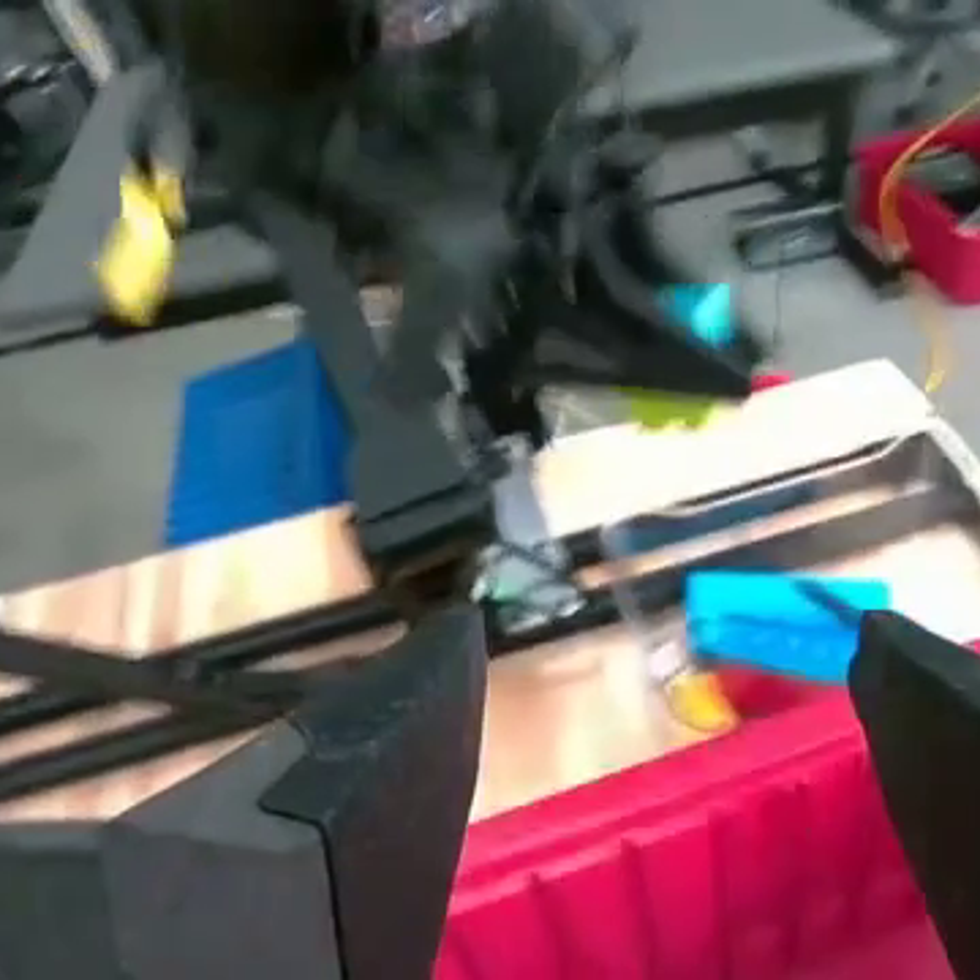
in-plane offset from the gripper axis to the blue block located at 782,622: Right: 0.099 m, down: 0.198 m
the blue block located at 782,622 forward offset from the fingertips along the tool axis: 0.361 m
